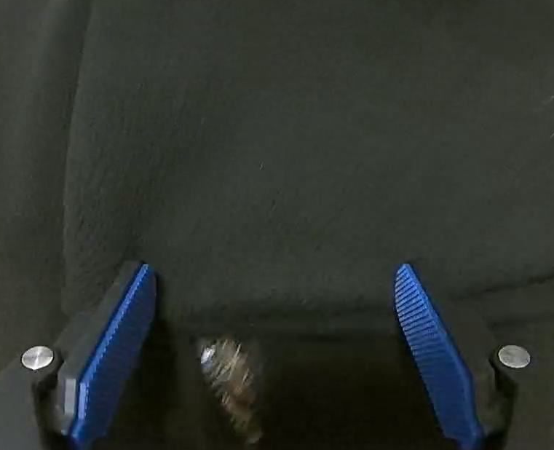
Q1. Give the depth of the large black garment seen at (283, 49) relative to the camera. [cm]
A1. Estimated at 14.9 centimeters.

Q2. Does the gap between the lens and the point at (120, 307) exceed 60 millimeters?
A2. Yes.

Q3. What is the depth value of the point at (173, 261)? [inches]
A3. Looks like 5.2 inches.

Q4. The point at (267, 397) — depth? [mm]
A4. It's 128 millimeters away.

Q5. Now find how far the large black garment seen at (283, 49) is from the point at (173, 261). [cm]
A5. roughly 8.2 centimeters

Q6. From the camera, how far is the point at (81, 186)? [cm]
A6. Looks like 13.2 centimeters.

